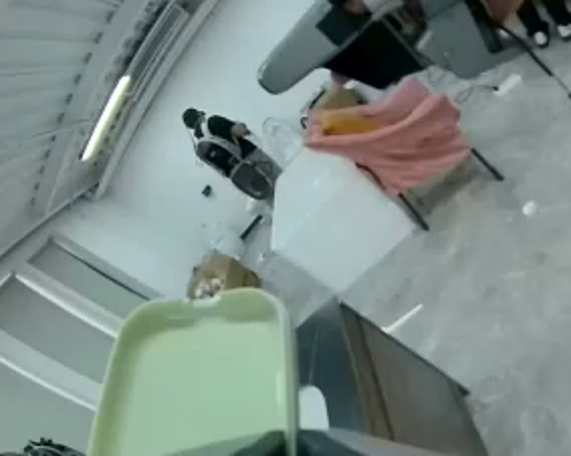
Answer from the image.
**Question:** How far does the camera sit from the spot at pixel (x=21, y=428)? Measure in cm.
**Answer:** 187.2 centimetres

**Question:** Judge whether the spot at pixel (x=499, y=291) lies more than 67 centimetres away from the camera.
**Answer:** Yes

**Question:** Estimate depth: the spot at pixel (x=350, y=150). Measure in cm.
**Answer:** 160.1 centimetres

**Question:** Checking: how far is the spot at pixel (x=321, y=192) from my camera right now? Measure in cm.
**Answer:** 191.3 centimetres

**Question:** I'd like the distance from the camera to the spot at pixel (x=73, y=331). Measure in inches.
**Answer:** 118.8 inches

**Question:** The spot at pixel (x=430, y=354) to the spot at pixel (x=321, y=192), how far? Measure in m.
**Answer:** 1.123 metres

